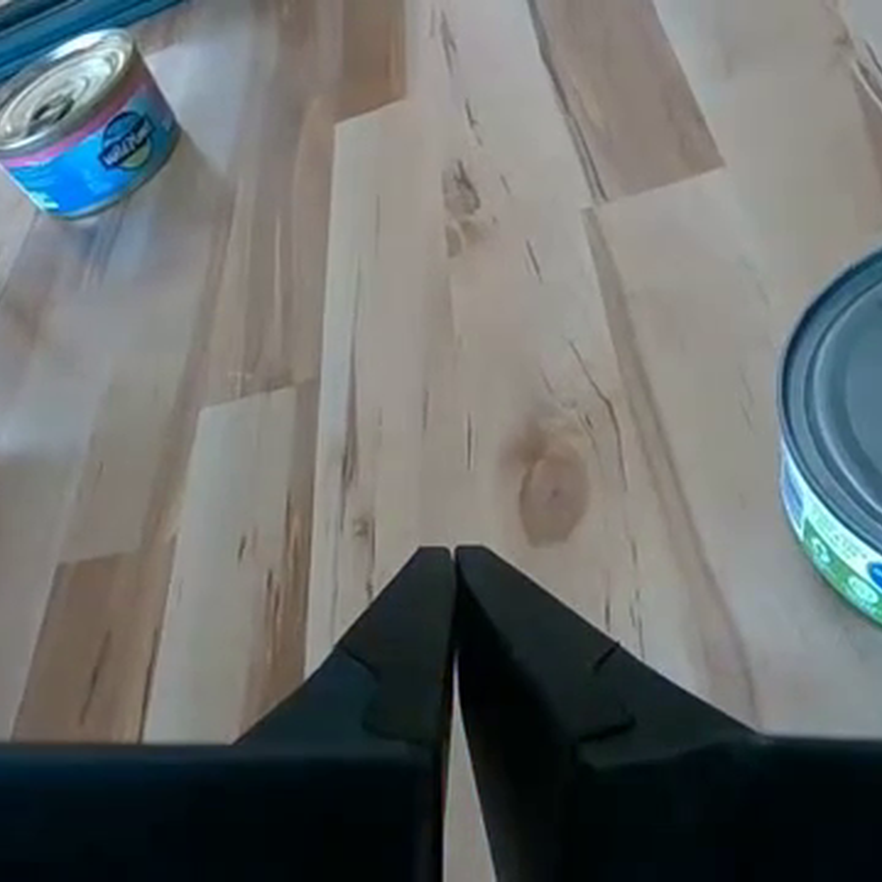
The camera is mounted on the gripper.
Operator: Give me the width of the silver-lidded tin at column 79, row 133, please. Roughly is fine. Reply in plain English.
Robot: A grasp on the silver-lidded tin at column 79, row 133 requires a jaw opening of about 8 cm.
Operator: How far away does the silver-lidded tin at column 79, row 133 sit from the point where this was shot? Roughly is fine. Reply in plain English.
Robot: The silver-lidded tin at column 79, row 133 has a depth from the camera of 34 cm.
